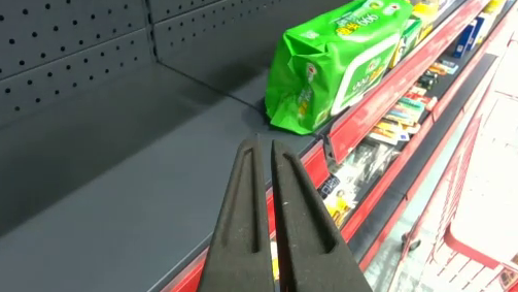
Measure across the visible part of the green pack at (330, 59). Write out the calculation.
Actual span ≈ 21.4 cm
Opposite edges: (265, 106), (409, 2)
Apparent span = √((409 - 265)² + (106 - 2)²) = 178 px
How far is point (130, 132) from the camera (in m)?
0.412
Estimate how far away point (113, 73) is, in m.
0.513
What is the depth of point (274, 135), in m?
0.388
